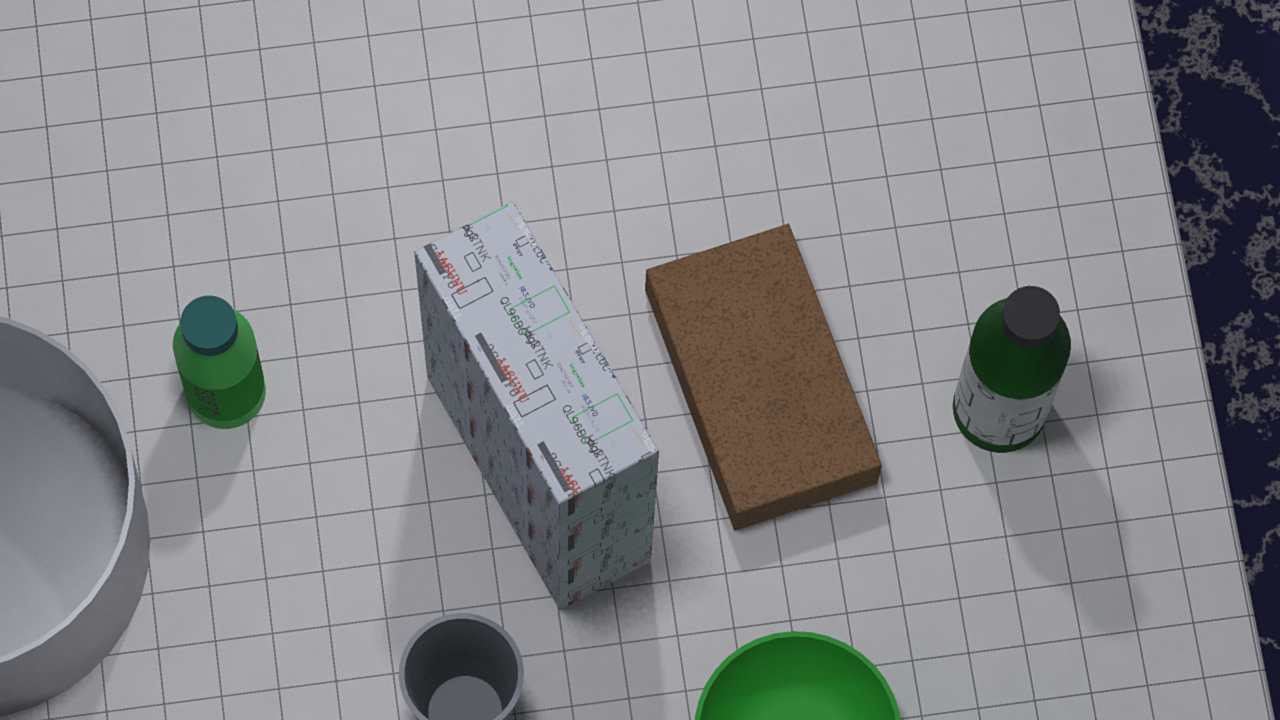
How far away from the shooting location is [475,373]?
207.9 cm

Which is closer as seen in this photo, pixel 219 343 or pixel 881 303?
pixel 219 343

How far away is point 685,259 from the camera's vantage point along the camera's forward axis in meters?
2.25

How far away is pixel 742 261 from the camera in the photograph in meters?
2.25

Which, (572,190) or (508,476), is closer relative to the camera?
(508,476)

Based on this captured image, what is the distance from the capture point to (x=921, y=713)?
2.21m

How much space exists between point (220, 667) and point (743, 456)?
1.018 ft

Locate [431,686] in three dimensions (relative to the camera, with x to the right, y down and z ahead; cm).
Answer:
(-11.4, 17.8, 219.5)

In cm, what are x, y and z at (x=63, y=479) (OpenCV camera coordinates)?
(-32.1, 6.7, 224.1)

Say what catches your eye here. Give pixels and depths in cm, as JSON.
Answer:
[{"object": "bottle", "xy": [219, 363], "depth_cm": 216.6}]

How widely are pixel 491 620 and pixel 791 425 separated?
8.40 inches

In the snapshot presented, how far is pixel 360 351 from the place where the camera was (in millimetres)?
2272

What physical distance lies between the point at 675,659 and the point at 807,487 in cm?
12.0

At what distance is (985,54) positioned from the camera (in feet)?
7.67

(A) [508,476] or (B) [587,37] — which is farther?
(B) [587,37]

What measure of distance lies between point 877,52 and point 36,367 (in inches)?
20.44

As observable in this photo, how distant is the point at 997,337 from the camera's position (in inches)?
84.08

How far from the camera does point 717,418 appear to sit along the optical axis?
7.301 ft
